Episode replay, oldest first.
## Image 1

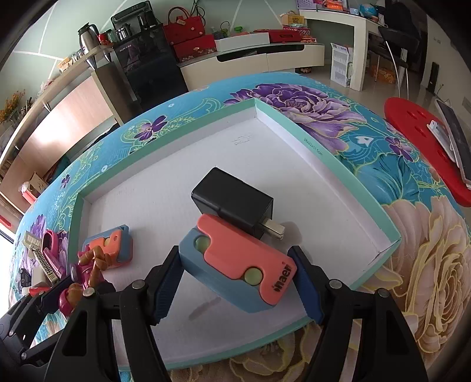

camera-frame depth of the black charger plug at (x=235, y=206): Approx. 11.3 centimeters.
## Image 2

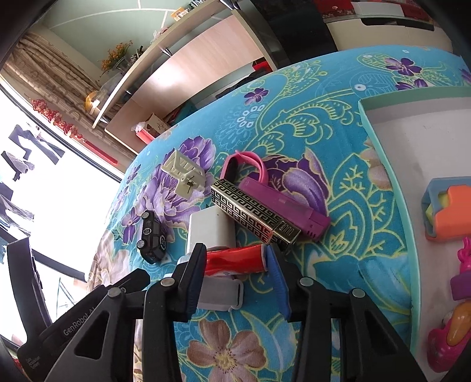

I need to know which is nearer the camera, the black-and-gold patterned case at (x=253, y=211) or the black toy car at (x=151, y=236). The black-and-gold patterned case.
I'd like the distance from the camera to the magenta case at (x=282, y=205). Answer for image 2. Approx. 13.0 centimeters.
